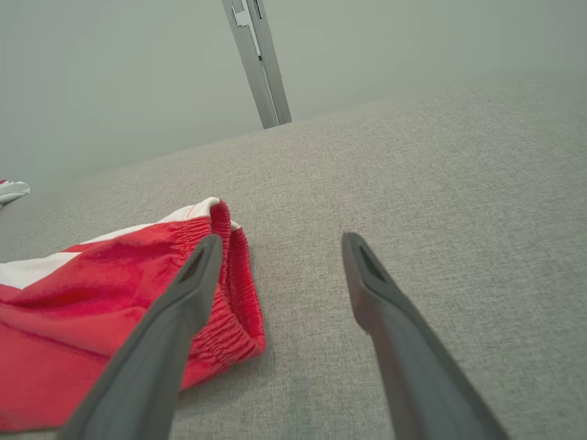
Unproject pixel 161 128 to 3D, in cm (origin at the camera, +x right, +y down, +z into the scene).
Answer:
(-32.5, -22.7, 72.0)

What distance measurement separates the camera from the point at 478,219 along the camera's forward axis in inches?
7.98

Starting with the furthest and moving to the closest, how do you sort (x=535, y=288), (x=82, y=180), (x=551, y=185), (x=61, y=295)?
(x=82, y=180), (x=551, y=185), (x=61, y=295), (x=535, y=288)

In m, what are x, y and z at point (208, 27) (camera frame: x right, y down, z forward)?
(-0.173, -0.393, 0.596)

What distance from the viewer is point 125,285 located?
0.18 m

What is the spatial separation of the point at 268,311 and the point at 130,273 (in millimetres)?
88

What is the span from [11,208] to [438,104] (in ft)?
2.05

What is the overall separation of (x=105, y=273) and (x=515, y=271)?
9.40 inches

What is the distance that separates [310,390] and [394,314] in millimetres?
96

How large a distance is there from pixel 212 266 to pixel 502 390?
136mm

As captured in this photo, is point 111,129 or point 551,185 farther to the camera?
point 111,129

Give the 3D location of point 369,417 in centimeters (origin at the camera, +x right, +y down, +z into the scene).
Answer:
(3.4, 8.9, 13.7)

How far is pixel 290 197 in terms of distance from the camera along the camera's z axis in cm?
26.2

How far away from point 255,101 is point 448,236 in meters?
0.60

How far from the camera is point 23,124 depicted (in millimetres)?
692

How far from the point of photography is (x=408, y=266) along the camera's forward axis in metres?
0.19

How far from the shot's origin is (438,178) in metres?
0.24

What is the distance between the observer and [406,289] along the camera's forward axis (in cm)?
17.6

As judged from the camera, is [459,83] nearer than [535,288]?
No

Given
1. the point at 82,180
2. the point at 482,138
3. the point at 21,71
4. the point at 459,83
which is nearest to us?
the point at 482,138

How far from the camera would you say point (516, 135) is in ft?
0.86

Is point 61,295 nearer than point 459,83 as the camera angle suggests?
Yes

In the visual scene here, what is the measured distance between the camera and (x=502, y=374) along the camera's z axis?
13.8 cm
